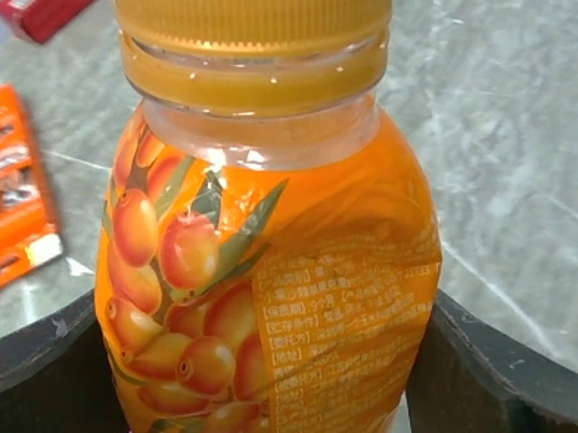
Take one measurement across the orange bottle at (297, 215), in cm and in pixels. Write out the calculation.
Actual span ≈ 5.6 cm
Endpoints: (105, 208), (435, 221)
Span in pixels = √((435 - 105)² + (221 - 208)²) = 330 px
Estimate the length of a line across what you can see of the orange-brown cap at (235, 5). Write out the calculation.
Actual span ≈ 3.6 cm
Endpoints: (117, 9), (391, 0)
Span in pixels = √((391 - 117)² + (9 - 0)²) = 274 px
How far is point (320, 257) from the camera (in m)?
0.088
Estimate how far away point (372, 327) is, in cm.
10.0
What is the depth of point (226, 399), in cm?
9.6
